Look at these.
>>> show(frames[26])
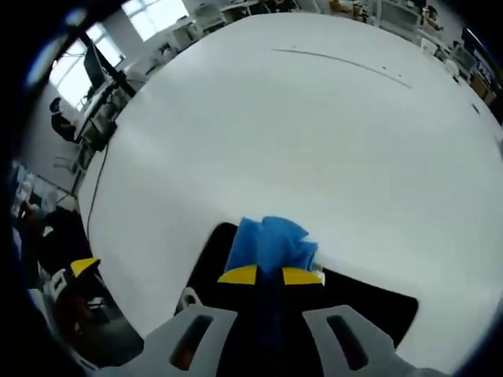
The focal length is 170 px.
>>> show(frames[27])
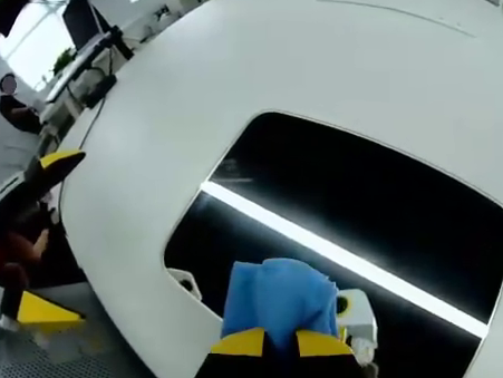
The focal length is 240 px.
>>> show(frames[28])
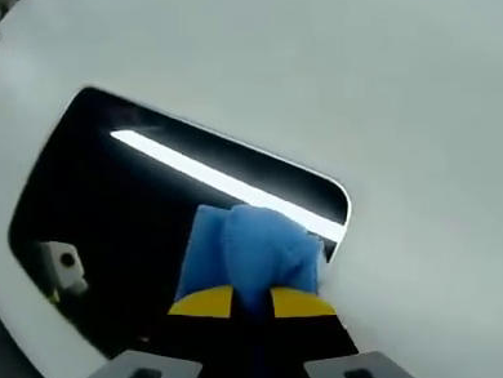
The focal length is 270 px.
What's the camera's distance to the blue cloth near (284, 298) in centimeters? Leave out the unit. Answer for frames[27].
10.2

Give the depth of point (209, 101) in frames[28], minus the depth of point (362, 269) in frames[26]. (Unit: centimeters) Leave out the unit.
5.6

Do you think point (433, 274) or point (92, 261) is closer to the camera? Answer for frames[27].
point (433, 274)

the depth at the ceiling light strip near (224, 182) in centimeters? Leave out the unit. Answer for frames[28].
15.1

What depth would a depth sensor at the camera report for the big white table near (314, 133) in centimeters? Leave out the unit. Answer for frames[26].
17.1

